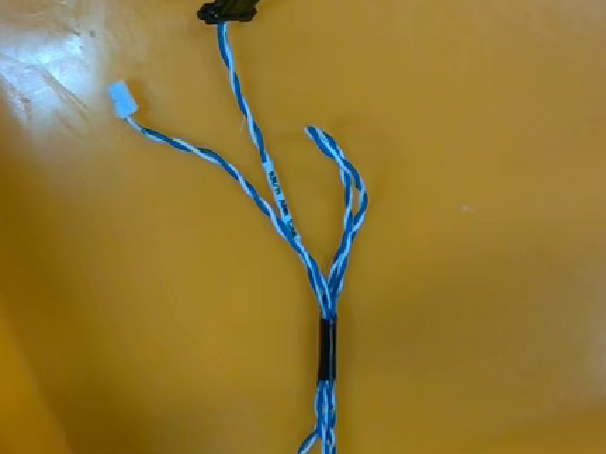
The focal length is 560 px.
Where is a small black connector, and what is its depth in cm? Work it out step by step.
Pixel: (232, 4)
Edges: (203, 6), (258, 1)
Apparent size = √((258 - 203)² + (6 - 1)²) = 55 px
Actual size ≈ 1.3 cm
Distance = focal length · actual size / apparent size = 560 · 1.3 / 55 = 13.2 cm
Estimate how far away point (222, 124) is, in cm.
14.4
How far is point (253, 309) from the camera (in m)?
0.160
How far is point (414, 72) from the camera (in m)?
0.141
